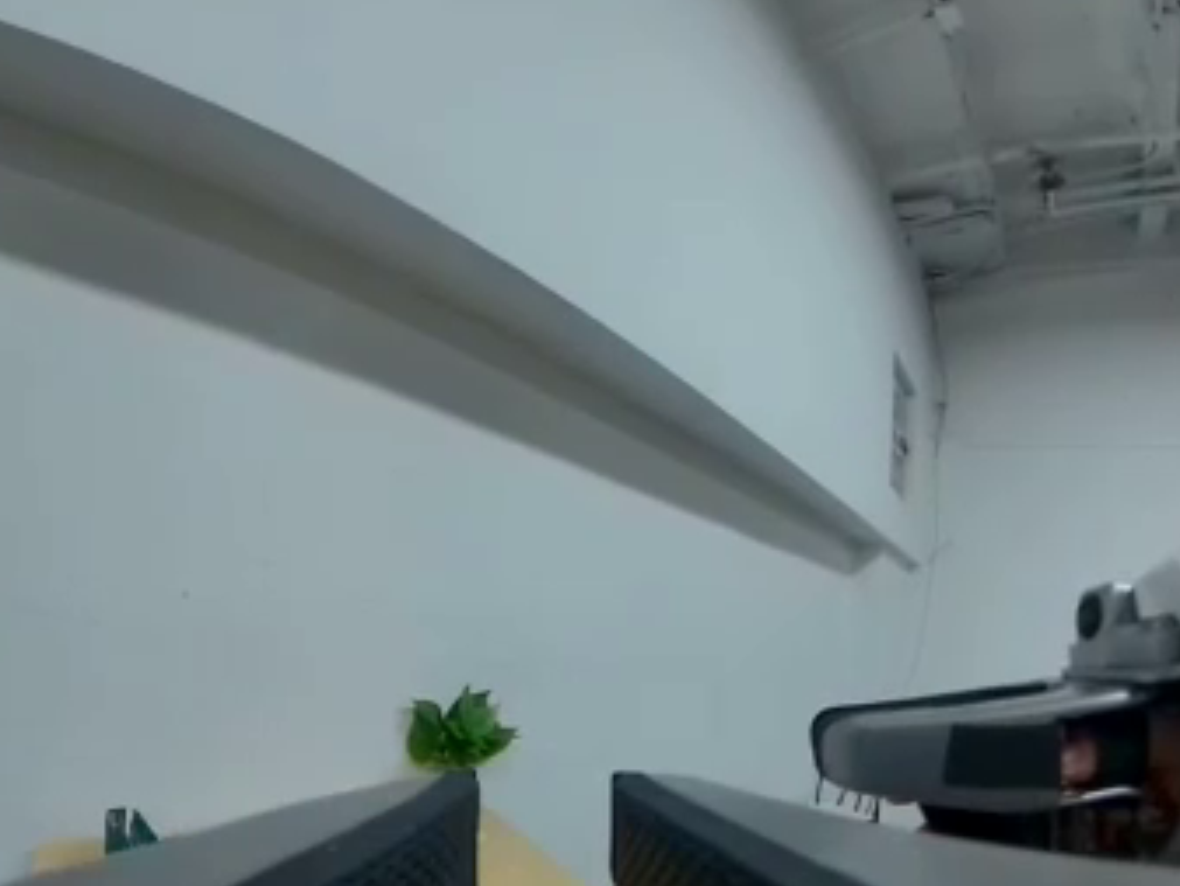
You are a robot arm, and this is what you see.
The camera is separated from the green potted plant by 76.0 cm.
